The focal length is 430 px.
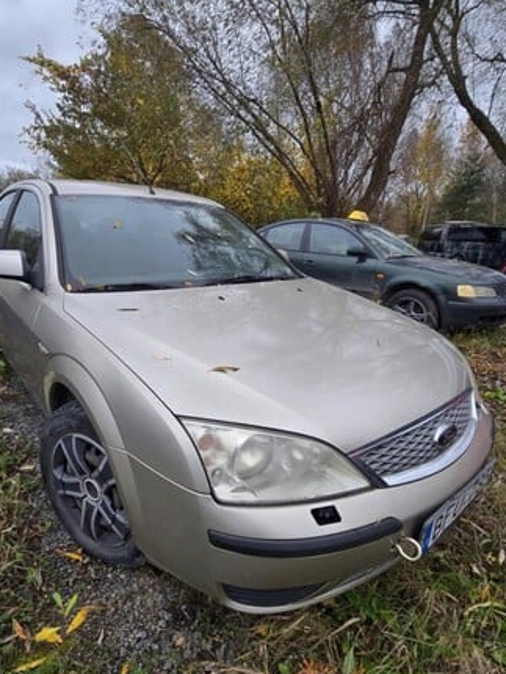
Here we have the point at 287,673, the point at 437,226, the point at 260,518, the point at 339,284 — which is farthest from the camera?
the point at 437,226

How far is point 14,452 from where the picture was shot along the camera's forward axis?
2376 millimetres

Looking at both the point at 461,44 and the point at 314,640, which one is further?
the point at 461,44

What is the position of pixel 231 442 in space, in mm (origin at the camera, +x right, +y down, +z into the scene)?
(-62, 297, 1180)

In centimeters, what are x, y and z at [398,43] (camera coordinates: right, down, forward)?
(359, -724, 1096)

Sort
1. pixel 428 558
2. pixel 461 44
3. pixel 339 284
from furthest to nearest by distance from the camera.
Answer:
pixel 461 44 > pixel 339 284 > pixel 428 558

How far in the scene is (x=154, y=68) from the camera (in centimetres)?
1114

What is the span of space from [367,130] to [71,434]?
1151 centimetres

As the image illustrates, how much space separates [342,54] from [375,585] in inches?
465

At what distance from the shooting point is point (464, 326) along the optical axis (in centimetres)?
442

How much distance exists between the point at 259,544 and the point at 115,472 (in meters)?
0.53

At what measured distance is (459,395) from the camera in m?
1.61

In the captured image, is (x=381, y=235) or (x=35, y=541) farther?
(x=381, y=235)

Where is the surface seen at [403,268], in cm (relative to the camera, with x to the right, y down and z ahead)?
(160, -72, 463)

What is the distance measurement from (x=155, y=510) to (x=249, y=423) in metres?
0.40

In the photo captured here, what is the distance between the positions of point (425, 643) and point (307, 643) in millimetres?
390

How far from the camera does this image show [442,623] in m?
1.48

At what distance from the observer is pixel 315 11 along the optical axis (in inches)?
383

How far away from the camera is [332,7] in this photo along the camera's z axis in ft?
32.1

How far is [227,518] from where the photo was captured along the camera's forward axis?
3.70ft

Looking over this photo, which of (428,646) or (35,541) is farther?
(35,541)

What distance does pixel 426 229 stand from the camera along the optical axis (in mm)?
9751

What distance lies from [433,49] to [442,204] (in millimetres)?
21584
